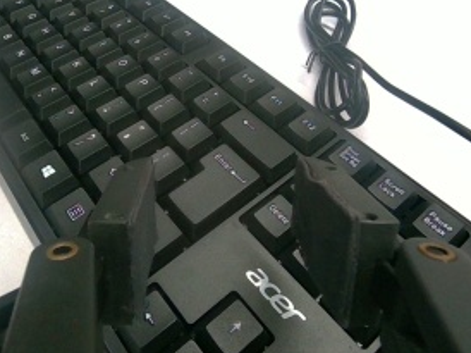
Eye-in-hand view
Q1. Find the distance between the key at x=224, y=186 and the camera. Use a full sentence.
A1. The key at x=224, y=186 lies at roughly 144 millimeters from the camera.

Q2. how big is the key at x=224, y=186 lengthwise
Use a full sentence.
A2. Judging from the image, the key at x=224, y=186 is about 36 millimeters long.

Q3. For my lab report, what is the width of the key at x=224, y=186? Use a full sentence.
A3. A grasp on the key at x=224, y=186 requires a jaw opening of about 20 millimeters.

